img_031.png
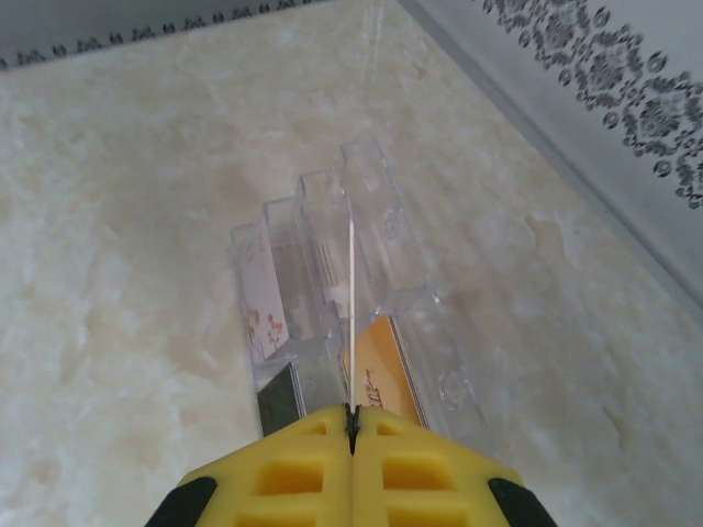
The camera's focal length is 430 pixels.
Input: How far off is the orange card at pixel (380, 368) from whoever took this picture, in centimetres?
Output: Approx. 20.5 cm.
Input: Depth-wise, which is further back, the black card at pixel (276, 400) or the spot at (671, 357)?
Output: The spot at (671, 357).
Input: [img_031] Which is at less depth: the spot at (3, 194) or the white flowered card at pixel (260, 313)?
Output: The white flowered card at pixel (260, 313).
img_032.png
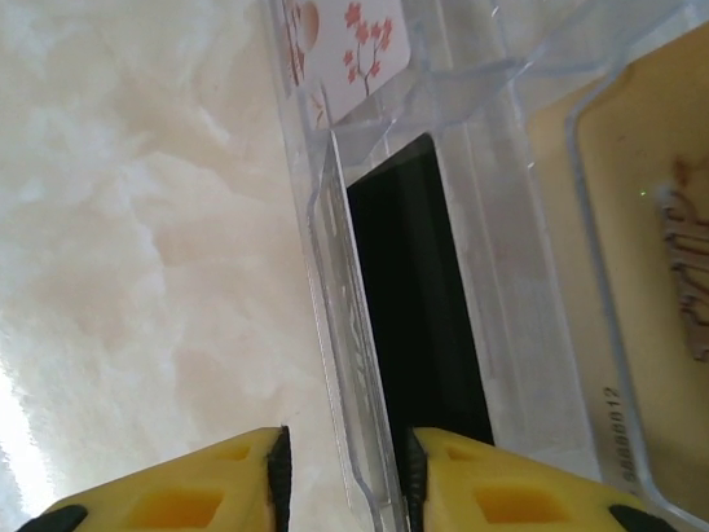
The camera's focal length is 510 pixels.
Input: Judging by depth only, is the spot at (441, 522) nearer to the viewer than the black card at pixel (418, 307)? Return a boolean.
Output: True
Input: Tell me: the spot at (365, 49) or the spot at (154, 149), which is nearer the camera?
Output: The spot at (365, 49).
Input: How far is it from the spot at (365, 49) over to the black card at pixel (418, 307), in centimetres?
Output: Approx. 6.1 cm.
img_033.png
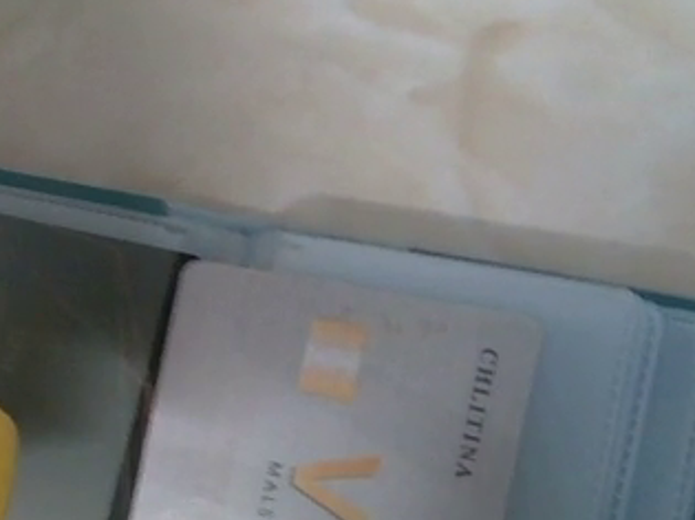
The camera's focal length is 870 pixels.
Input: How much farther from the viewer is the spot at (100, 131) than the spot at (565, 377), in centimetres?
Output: Approx. 4.0 cm.
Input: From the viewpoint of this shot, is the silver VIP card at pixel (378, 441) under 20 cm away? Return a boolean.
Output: True
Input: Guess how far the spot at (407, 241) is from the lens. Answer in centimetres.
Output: Approx. 14.0 cm.
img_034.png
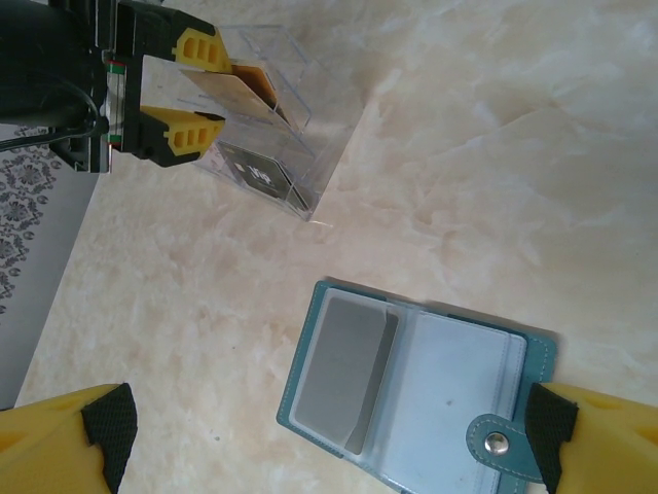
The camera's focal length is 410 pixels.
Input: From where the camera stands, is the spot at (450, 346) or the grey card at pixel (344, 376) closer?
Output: The spot at (450, 346).
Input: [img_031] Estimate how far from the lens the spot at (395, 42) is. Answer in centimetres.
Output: Approx. 46.8 cm.
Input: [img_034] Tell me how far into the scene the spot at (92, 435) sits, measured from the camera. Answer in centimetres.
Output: Approx. 7.8 cm.
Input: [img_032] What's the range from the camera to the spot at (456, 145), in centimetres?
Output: Approx. 15.4 cm.
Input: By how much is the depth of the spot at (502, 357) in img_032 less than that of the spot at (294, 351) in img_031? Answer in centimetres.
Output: 11.1 cm.
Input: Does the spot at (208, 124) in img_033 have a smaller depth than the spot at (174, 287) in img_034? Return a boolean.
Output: True
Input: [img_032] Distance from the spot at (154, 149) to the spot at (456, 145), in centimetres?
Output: Approx. 9.0 cm.
